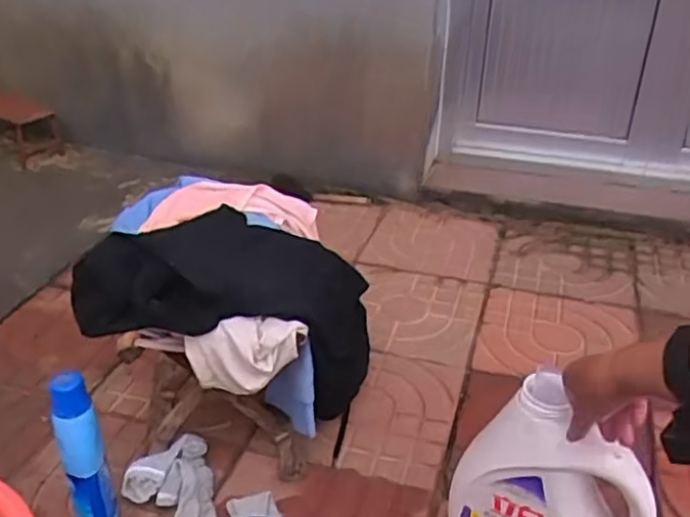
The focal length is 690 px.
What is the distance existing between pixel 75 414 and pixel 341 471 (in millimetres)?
393

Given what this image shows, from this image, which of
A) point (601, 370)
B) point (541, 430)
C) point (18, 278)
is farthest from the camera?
point (18, 278)

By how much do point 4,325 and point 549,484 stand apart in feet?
3.391

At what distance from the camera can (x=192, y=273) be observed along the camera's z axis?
847mm

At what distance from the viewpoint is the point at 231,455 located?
1018 mm

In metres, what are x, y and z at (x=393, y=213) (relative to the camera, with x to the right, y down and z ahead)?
(0.117, -0.111, 1.673)

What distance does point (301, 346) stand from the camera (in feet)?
2.987

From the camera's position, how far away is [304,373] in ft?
3.065

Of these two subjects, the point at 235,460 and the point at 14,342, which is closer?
the point at 235,460

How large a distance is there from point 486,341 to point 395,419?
28.1 centimetres

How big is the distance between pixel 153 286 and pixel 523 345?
0.734 metres

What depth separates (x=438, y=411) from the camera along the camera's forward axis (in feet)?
3.680

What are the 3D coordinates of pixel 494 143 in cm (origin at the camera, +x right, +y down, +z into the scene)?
(41.3, -31.9, 190.7)

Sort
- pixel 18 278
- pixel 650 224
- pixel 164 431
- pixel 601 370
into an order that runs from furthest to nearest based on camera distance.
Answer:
pixel 650 224, pixel 18 278, pixel 164 431, pixel 601 370

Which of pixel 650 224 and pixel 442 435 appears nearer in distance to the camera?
pixel 442 435

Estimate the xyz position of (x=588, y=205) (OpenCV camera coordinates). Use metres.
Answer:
(0.595, -0.129, 1.689)

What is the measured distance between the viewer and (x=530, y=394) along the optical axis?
72.9 centimetres

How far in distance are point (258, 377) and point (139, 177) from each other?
3.723 feet

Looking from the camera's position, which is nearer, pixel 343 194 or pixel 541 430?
pixel 541 430

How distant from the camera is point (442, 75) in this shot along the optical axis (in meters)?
1.799

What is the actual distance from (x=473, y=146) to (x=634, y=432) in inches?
52.34

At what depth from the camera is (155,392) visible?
1113 mm

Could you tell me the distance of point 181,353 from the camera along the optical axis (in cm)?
88.3
